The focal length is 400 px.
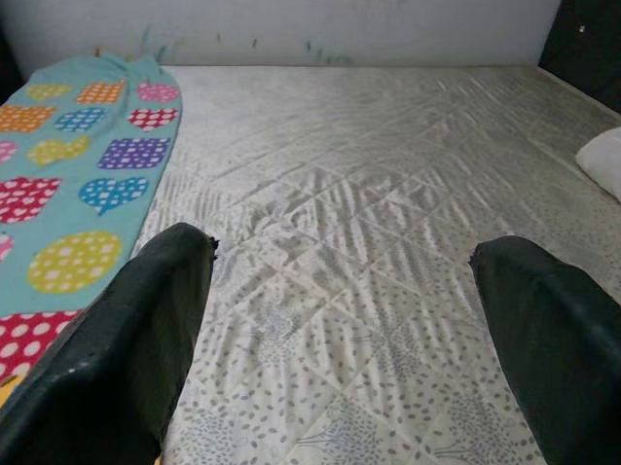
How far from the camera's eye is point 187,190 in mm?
771

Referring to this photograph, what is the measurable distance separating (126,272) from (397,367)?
470 mm

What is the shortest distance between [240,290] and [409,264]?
26.6cm

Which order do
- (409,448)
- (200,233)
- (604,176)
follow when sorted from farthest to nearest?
(604,176), (409,448), (200,233)

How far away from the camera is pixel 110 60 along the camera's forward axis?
1.25m

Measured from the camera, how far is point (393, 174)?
2.748ft

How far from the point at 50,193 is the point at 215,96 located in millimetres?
544

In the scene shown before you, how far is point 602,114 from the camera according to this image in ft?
3.68

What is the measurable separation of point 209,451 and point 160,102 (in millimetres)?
932

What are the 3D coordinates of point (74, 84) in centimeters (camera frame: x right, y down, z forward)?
(-67.0, -42.2, 111.8)

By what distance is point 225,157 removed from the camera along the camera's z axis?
2.867 ft

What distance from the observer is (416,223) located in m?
0.71

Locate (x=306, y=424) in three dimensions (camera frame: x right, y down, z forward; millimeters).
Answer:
(-5, 210, 436)

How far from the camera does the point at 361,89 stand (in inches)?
47.83

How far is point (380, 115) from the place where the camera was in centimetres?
107.2

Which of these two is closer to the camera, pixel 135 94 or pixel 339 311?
pixel 339 311

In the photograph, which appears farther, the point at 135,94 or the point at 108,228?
the point at 135,94

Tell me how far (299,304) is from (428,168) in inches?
18.69

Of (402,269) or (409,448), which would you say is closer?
(409,448)

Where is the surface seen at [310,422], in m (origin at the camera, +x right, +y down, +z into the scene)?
(-0.001, 0.209, 0.437)

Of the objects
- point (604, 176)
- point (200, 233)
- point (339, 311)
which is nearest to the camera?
point (200, 233)

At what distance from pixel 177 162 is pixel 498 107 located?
90.6 centimetres

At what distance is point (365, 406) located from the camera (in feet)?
1.49
